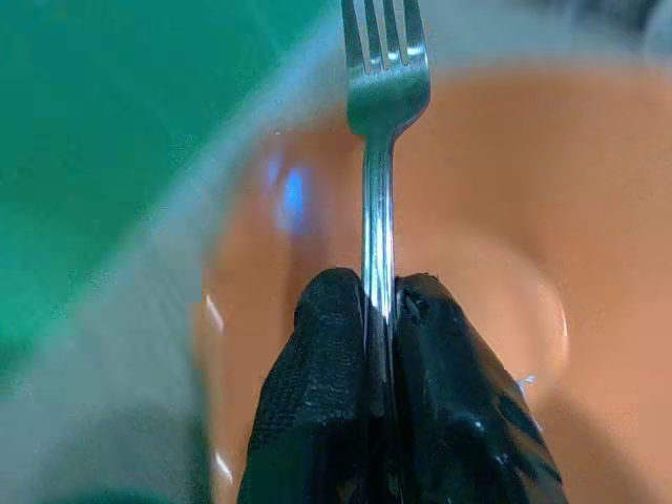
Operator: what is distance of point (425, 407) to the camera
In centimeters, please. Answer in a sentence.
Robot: In camera coordinates, point (425, 407) has a depth of 6.0 centimetres.
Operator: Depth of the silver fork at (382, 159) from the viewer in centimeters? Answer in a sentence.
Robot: From the viewpoint of this photo, the silver fork at (382, 159) is 11.2 centimetres away.
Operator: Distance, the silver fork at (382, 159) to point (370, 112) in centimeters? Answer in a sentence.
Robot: The segment joining the silver fork at (382, 159) and point (370, 112) has a length of 1.6 centimetres.
